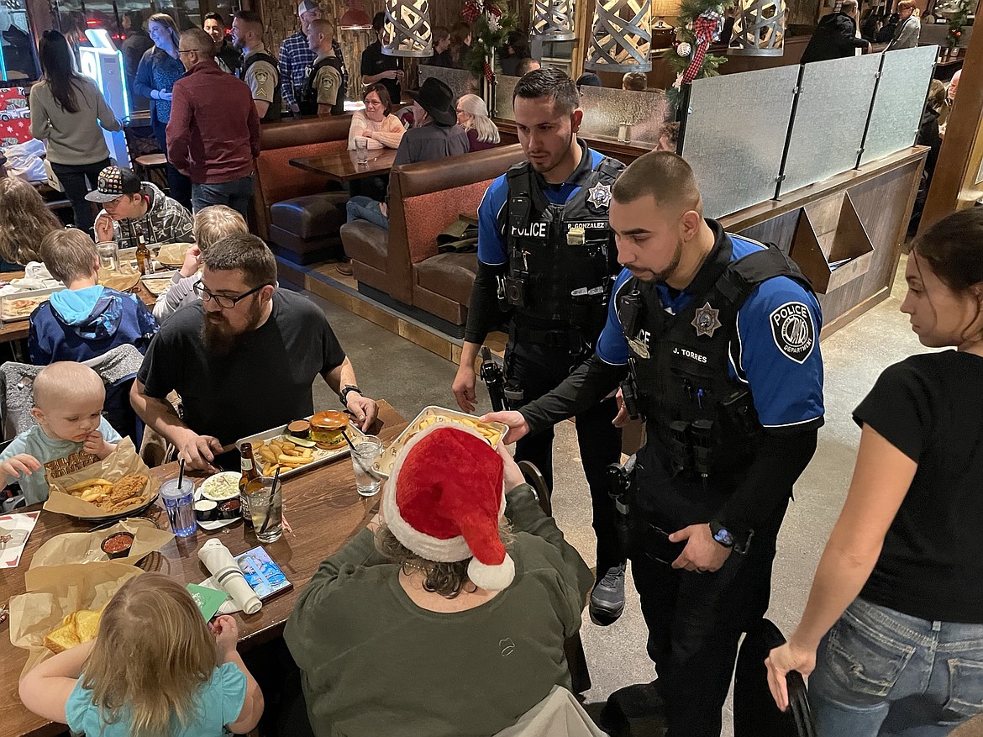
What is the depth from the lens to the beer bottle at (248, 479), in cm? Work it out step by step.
Opposite edges: (248, 441), (250, 525)
True span parallel to the image plane ~ 22.1 cm
Span in the image = sqrt((250 - 248)**2 + (525 - 441)**2) = 84 px
Focal length ~ 730 px
Distance from the camera = focal length * true span / span in the image = 730 * 22.1 / 84 = 192.1 cm
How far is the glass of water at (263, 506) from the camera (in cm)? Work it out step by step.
Opposite edges: (261, 477), (266, 543)
True span parallel to the image plane ~ 16.5 cm
Span in the image = sqrt((266 - 261)**2 + (543 - 477)**2) = 66 px
Distance from the camera = focal length * true span / span in the image = 730 * 16.5 / 66 = 182.5 cm
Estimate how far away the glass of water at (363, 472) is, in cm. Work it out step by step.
Opposite edges: (367, 435), (362, 496)
True span parallel to the image plane ~ 16.9 cm
Span in the image = sqrt((367 - 362)**2 + (496 - 435)**2) = 61 px
Distance from the camera = focal length * true span / span in the image = 730 * 16.9 / 61 = 202.2 cm
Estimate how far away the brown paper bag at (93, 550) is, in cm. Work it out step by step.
Opposite edges: (41, 545), (173, 539)
True span parallel to the image plane ~ 31.1 cm
Span in the image = sqrt((173 - 41)**2 + (545 - 539)**2) = 132 px
Distance from the camera = focal length * true span / span in the image = 730 * 31.1 / 132 = 172.0 cm
